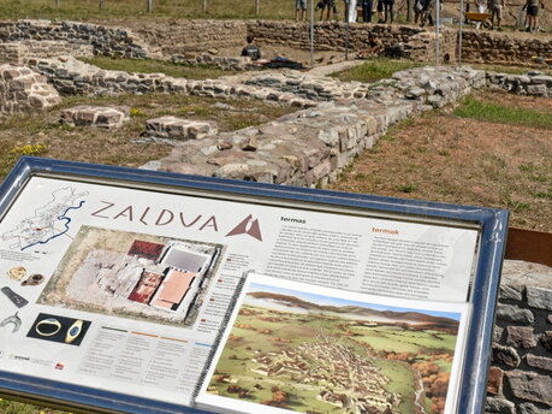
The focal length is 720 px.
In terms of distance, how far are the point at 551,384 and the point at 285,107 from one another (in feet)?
31.8

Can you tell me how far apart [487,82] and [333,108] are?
7.42 meters

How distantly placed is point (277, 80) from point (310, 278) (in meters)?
13.3

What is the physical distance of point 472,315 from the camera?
7.20 ft

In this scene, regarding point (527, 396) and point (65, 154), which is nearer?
point (527, 396)

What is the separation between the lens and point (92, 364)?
2229mm

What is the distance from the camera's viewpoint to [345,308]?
230cm

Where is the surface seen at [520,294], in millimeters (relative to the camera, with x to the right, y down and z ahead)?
(1249, 446, 3701)

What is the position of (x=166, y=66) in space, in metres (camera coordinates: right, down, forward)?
(-2.95, -3.77, 19.27)

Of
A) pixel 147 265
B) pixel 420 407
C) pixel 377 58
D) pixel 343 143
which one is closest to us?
pixel 420 407

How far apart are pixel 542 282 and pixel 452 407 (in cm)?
192

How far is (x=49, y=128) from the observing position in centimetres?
1109

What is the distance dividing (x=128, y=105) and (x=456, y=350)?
1139cm

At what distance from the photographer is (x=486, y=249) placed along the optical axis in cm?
232

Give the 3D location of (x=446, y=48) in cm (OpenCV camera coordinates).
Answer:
(528, -489, 2227)

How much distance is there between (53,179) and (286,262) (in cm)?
104

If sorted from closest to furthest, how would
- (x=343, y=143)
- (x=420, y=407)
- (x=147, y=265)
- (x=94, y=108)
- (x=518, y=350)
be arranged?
(x=420, y=407), (x=147, y=265), (x=518, y=350), (x=343, y=143), (x=94, y=108)

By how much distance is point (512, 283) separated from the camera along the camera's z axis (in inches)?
146

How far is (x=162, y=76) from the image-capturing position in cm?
1509

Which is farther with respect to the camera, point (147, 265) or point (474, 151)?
point (474, 151)

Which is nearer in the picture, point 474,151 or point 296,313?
point 296,313

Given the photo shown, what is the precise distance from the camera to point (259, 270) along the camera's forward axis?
2425 millimetres

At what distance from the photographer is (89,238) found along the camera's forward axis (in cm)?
259
